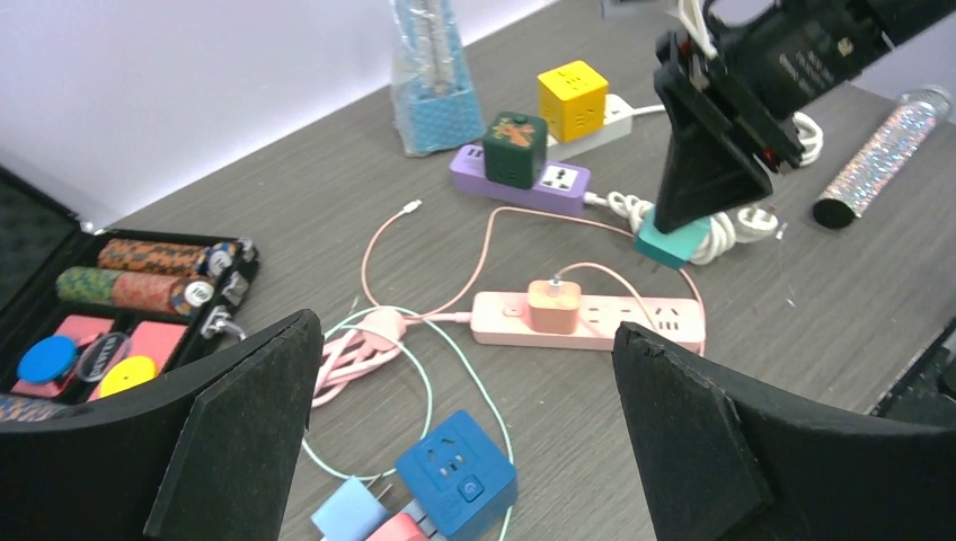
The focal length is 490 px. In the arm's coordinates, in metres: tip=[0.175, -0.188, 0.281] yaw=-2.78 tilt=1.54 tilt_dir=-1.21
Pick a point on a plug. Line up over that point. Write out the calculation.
Plug: at (456, 470)
Where the gripper would land: (507, 497)
Error right in the image ≈ -0.032 m
Error up in the image ≈ 0.014 m
Image right, in the arm's axes = (cos(yaw), sin(yaw)) = (cos(-2.78), sin(-2.78)) = (-0.935, -0.354)
Image up, in the arm's axes = (-sin(yaw), cos(yaw)) = (0.354, -0.935)
Move = error right * image right + error up * image up = -0.032 * (-0.935, -0.354) + 0.014 * (0.354, -0.935) = (0.035, -0.002) m
Target = tip + move = (0.175, -0.188) + (0.035, -0.002) = (0.210, -0.190) m
Length of the move = sqrt(0.035^2 + (-0.002)^2) = 0.035 m
Lined up to begin with (within 0.02 m)? 0.035 >= 0.02, so no
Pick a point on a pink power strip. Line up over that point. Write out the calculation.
Pink power strip: at (499, 310)
Where the gripper would land: (507, 497)
Error right in the image ≈ -0.002 m
Error up in the image ≈ 0.172 m
Image right, in the arm's axes = (cos(yaw), sin(yaw)) = (cos(-2.78), sin(-2.78)) = (-0.935, -0.354)
Image up, in the arm's axes = (-sin(yaw), cos(yaw)) = (0.354, -0.935)
Move = error right * image right + error up * image up = -0.002 * (-0.935, -0.354) + 0.172 * (0.354, -0.935) = (0.063, -0.160) m
Target = tip + move = (0.175, -0.188) + (0.063, -0.160) = (0.238, -0.348) m
Length of the move = sqrt(0.063^2 + (-0.160)^2) = 0.172 m
Lined up to begin with (within 0.02 m)? 0.172 >= 0.02, so no
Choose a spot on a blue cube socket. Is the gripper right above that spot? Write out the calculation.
Blue cube socket: at (669, 248)
Where the gripper would land: (507, 497)
Error right in the image ≈ 0.127 m
Error up in the image ≈ 0.154 m
Image right, in the arm's axes = (cos(yaw), sin(yaw)) = (cos(-2.78), sin(-2.78)) = (-0.935, -0.354)
Image up, in the arm's axes = (-sin(yaw), cos(yaw)) = (0.354, -0.935)
Move = error right * image right + error up * image up = 0.127 * (-0.935, -0.354) + 0.154 * (0.354, -0.935) = (-0.064, -0.189) m
Target = tip + move = (0.175, -0.188) + (-0.064, -0.189) = (0.111, -0.377) m
Length of the move = sqrt((-0.064)^2 + (-0.189)^2) = 0.200 m
Lined up (within 0.02 m)? 0.200 >= 0.02, so no
